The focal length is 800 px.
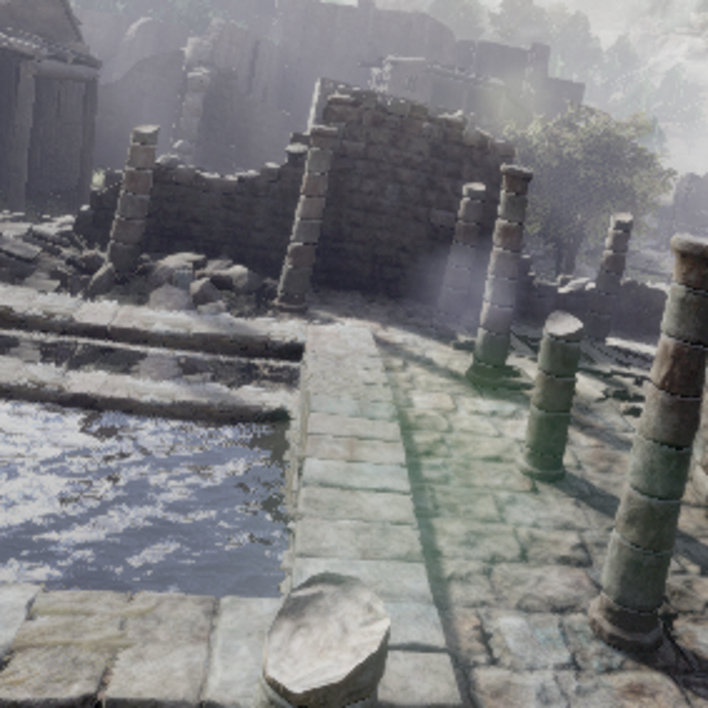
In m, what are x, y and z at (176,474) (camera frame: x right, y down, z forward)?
(-2.05, 1.32, 10.77)

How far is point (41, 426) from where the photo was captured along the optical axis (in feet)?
38.0

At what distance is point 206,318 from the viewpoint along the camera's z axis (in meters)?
15.3

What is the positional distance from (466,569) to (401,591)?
4.48 feet

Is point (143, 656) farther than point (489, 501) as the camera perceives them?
No

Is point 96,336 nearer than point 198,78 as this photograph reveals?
Yes

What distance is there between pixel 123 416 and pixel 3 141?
65.2 feet

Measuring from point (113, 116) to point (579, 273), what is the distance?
25378 millimetres

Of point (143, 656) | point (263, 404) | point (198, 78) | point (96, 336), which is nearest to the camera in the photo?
point (143, 656)

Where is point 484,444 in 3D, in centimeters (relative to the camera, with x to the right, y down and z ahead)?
(198, 126, 1223)

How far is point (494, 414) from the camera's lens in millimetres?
13468

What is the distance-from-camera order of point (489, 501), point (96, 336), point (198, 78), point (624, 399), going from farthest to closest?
point (198, 78), point (624, 399), point (96, 336), point (489, 501)

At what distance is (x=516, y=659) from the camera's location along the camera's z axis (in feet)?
25.5

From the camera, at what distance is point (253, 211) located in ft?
64.4

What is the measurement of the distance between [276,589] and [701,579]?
4845 millimetres

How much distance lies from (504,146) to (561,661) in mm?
14171

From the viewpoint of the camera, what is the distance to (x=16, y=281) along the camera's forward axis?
16.5 metres

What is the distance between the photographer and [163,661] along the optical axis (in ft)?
21.9

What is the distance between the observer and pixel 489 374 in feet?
48.0

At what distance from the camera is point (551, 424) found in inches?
440

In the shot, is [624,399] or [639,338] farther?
[639,338]

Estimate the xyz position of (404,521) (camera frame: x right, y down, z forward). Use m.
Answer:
(0.60, 1.70, 9.11)

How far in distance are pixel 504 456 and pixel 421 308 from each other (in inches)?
321
